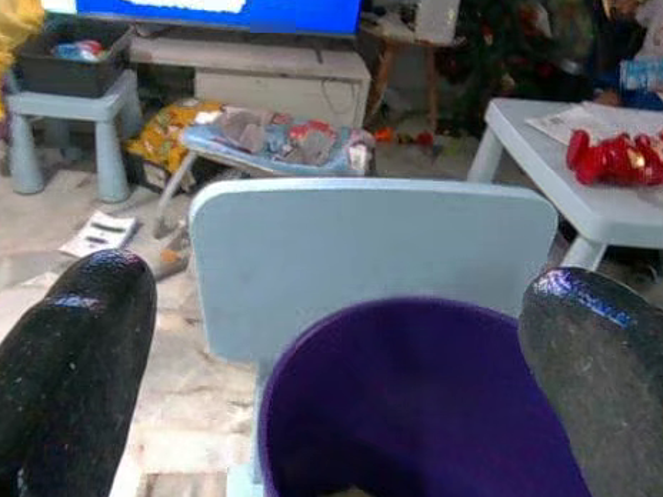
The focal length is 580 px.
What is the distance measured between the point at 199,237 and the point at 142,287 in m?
0.448

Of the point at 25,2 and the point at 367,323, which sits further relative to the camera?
the point at 25,2

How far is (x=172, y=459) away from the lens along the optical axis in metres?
0.992

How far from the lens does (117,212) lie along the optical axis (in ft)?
5.081

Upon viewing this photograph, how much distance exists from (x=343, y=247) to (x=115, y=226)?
1.093m

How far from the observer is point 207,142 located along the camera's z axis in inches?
48.07

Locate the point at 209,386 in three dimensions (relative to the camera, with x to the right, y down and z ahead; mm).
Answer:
(-237, 268, 1123)

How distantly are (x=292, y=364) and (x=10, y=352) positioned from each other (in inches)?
14.27

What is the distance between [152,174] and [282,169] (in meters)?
0.602

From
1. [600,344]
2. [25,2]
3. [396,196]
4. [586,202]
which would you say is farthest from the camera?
[25,2]

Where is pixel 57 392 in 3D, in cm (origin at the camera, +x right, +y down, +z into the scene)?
(-3.0, 1.6, 6.2)

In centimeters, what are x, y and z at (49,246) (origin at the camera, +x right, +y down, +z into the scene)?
(-69.7, -0.5, 140.1)

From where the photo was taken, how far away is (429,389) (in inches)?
20.91

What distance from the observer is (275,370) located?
1.327ft

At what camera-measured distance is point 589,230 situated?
3.137 feet

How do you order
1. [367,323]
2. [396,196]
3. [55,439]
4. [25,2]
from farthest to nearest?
[25,2] → [396,196] → [367,323] → [55,439]

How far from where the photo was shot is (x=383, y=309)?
48.2 cm

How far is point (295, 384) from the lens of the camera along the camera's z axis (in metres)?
0.436

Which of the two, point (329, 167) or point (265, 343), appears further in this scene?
point (329, 167)

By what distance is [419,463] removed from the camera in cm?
57.9

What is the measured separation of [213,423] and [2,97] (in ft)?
3.279

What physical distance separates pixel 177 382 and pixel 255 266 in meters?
0.653
